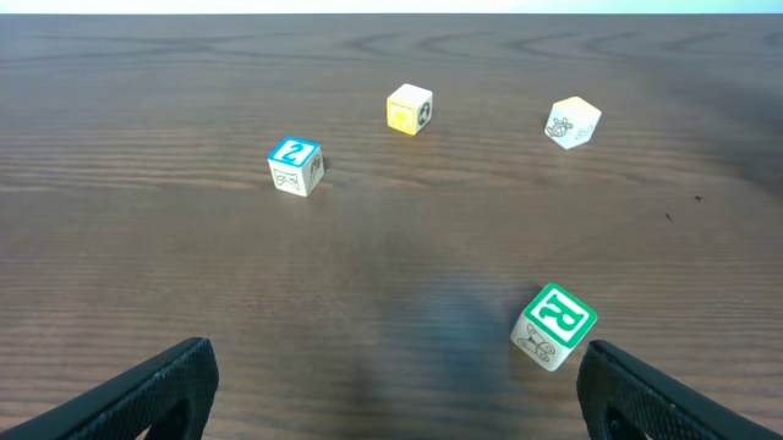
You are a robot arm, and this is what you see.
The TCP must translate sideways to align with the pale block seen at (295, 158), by 7.2 cm left.
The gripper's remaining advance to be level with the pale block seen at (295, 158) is 20.7 cm.
